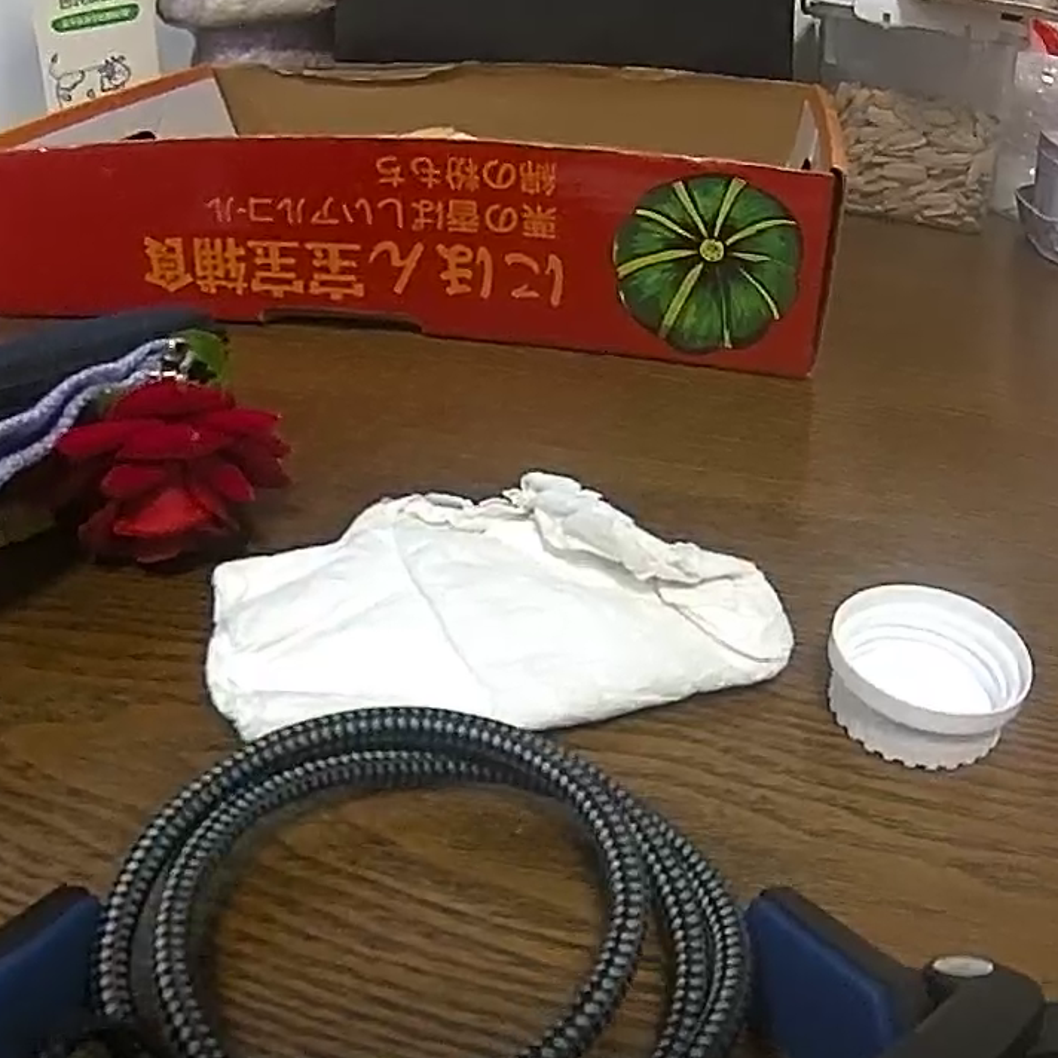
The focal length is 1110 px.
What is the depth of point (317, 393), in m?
0.338
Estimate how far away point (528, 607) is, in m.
0.218
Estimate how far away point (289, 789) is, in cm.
17.5
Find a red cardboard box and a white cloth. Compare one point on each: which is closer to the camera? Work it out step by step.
Red cardboard box: pixel (659, 217), depth ≈ 32.0 cm
White cloth: pixel (535, 607), depth ≈ 21.8 cm
Depths: 21.8 < 32.0
Closer: white cloth
